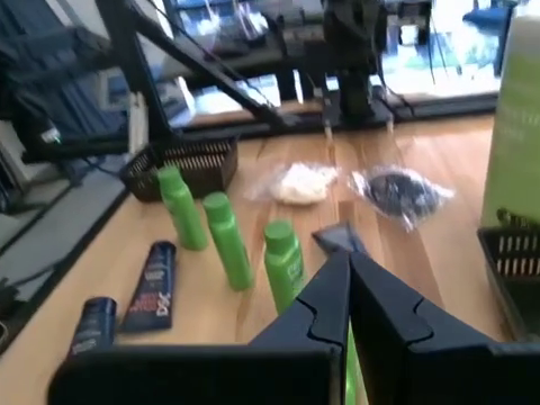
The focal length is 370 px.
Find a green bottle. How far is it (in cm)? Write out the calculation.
Position in the image: (216, 203)
Edges: (215, 246), (241, 236)
Apparent span = sqrt((241 - 215)^2 + (246 - 236)^2) = 28 px
True span ≈ 2.5 cm
Distance from the camera = focal length * true span / apparent span = 370 * 2.5 / 28 = 33.0 cm
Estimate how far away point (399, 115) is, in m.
0.640
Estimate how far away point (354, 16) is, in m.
0.408
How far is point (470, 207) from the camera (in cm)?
42.7
